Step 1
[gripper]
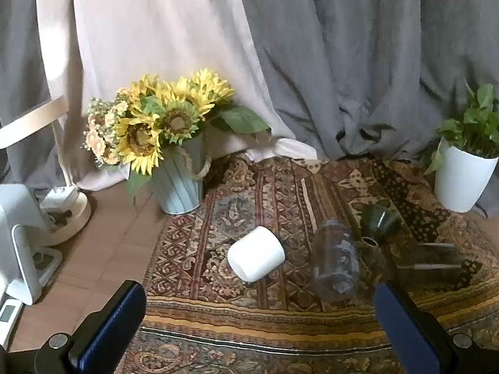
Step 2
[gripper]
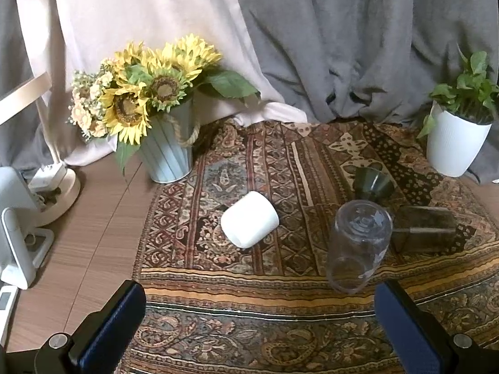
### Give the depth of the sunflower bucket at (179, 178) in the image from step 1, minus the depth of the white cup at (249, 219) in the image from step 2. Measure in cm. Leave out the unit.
11.6

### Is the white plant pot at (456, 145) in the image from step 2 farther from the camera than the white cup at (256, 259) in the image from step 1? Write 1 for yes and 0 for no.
1

